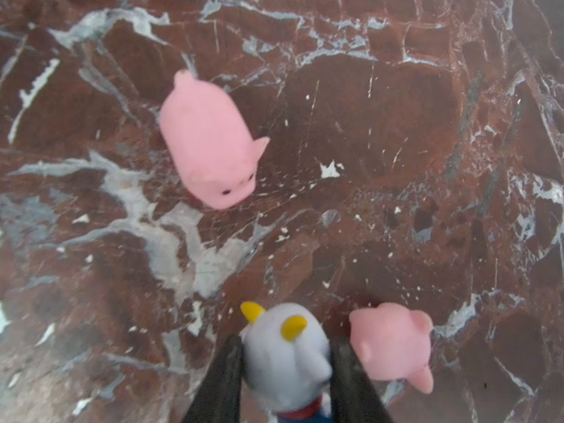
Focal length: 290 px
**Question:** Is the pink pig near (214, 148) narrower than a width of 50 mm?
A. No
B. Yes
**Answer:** B.

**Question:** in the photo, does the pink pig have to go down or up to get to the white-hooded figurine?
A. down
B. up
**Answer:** A.

